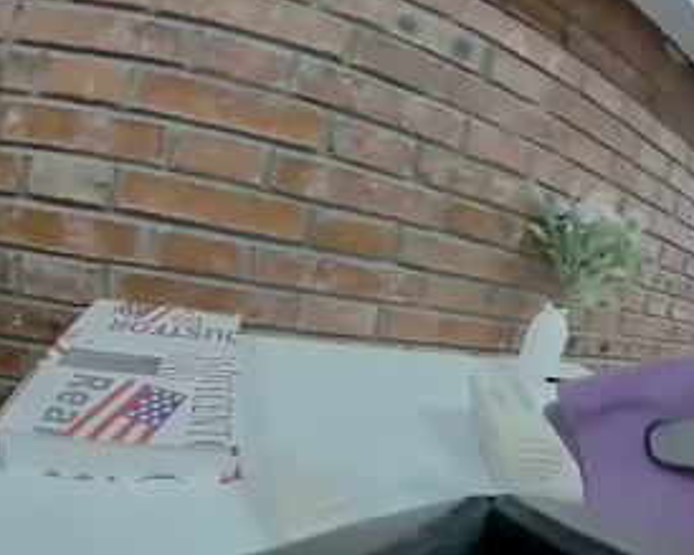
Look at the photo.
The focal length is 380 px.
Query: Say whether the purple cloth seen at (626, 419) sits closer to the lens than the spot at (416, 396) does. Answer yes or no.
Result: yes
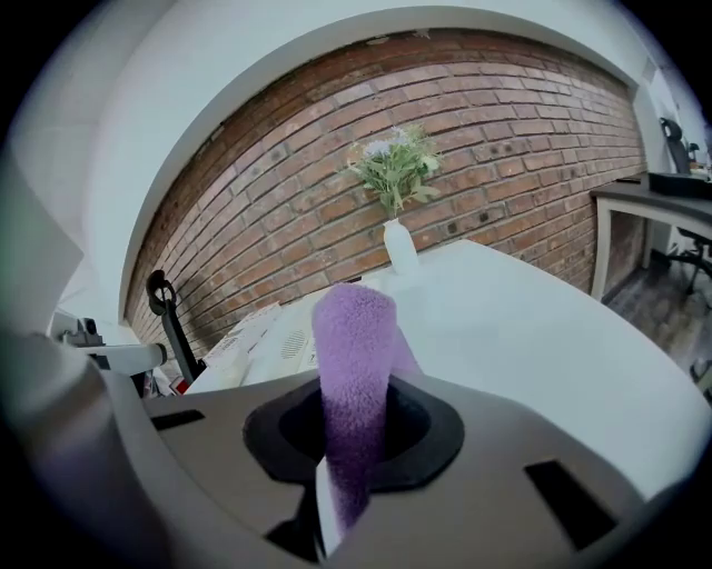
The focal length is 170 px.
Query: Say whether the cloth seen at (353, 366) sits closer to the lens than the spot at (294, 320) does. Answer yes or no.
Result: yes
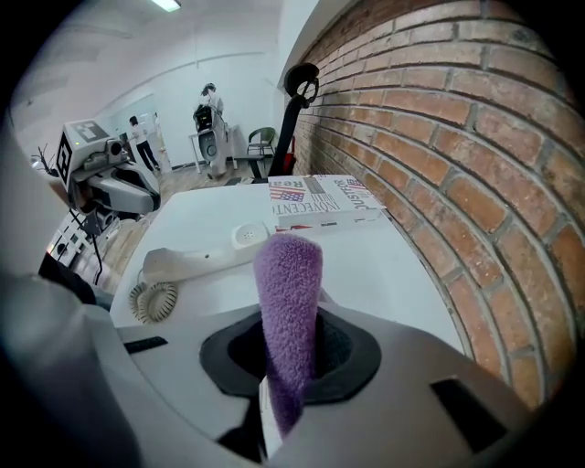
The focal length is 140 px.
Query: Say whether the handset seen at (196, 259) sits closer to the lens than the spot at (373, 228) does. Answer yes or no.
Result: yes
